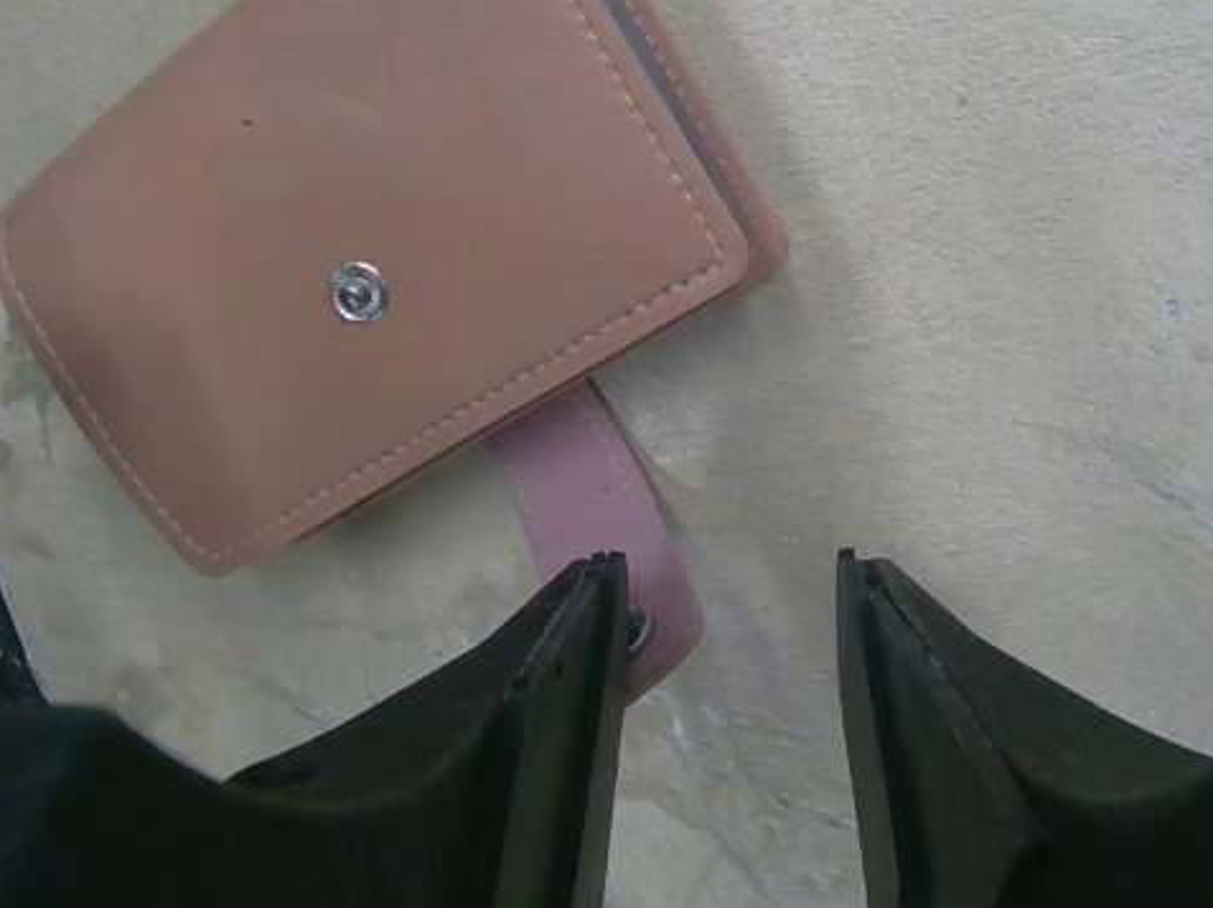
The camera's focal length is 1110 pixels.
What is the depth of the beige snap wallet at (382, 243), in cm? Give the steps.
True span ≈ 7.0 cm
Edge pixels: (235, 5), (495, 427)
Apparent span = √((495 - 235)² + (427 - 5)²) = 496 px
Depth = focal length · true span / apparent span = 1110 · 7.0 / 496 = 15.7 cm
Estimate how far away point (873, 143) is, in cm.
16.3
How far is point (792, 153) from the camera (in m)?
0.166
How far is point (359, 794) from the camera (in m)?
0.063
